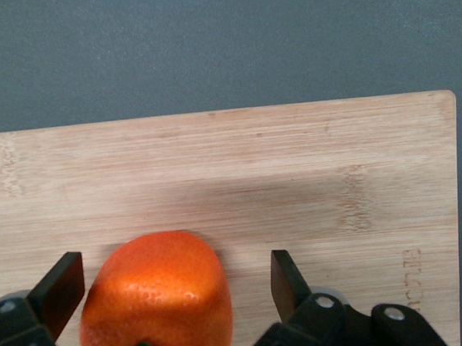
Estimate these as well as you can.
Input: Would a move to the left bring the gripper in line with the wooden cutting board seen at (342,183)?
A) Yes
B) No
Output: B)
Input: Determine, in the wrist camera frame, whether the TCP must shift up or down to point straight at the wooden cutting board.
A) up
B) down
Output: A)
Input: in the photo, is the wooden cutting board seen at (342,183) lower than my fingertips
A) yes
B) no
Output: B)
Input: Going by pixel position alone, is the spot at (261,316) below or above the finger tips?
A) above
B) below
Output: B)
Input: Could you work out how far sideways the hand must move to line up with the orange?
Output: Left by 5 millimeters.
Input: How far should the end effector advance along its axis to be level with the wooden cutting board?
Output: 10 millimeters.
